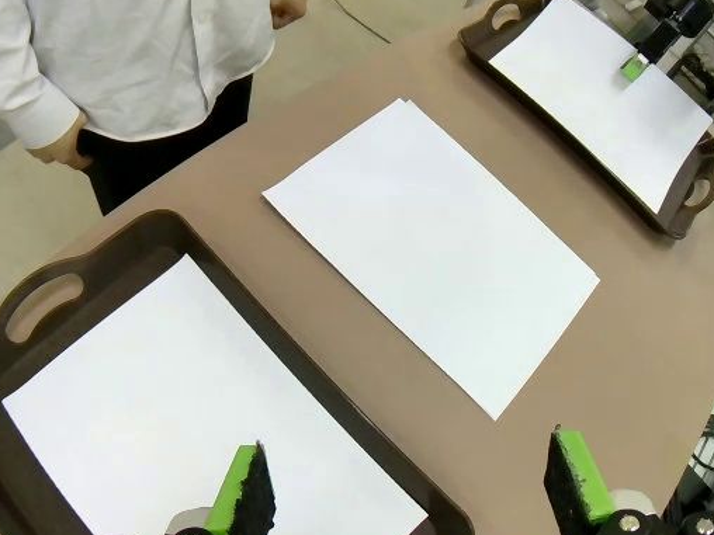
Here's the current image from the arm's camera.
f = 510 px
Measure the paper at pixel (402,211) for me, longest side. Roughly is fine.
30 cm or so.
